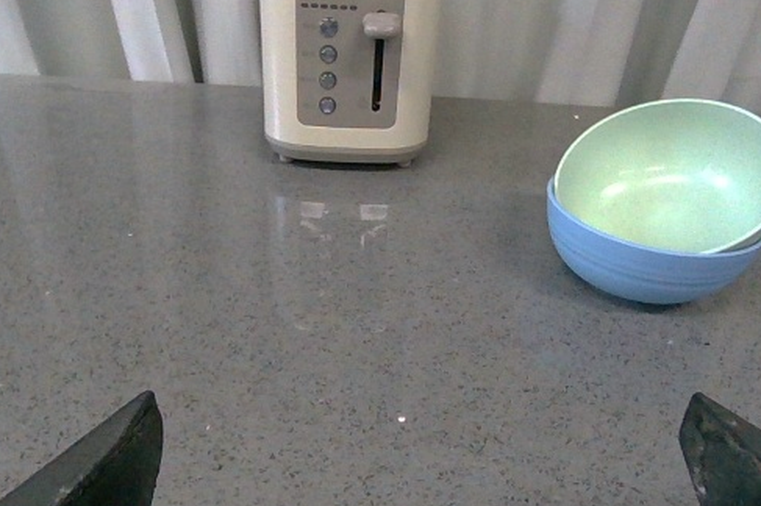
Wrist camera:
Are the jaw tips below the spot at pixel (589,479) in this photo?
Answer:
no
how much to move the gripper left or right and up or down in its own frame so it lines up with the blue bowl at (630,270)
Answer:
15.9 cm to the right / 11.4 cm down
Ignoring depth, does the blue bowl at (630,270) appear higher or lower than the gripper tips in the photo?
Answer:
higher
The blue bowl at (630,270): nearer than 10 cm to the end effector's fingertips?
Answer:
no
